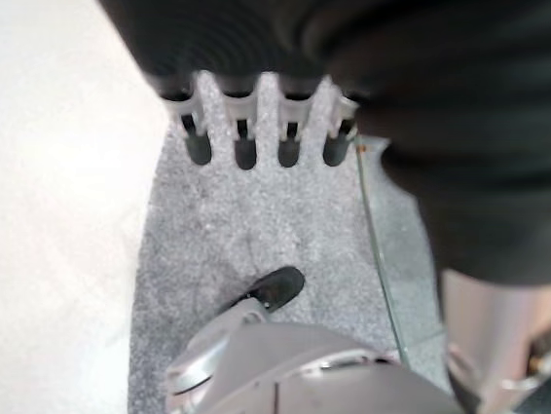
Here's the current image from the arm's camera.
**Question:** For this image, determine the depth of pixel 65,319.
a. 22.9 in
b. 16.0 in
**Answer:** a.

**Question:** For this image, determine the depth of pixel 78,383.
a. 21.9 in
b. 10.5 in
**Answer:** a.

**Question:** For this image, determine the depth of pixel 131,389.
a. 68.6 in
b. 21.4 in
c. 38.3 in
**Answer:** b.

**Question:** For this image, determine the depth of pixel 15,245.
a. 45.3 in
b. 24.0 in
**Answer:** b.

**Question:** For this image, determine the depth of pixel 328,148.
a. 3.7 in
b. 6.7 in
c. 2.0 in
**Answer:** b.

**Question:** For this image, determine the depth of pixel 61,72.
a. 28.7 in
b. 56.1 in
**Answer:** a.

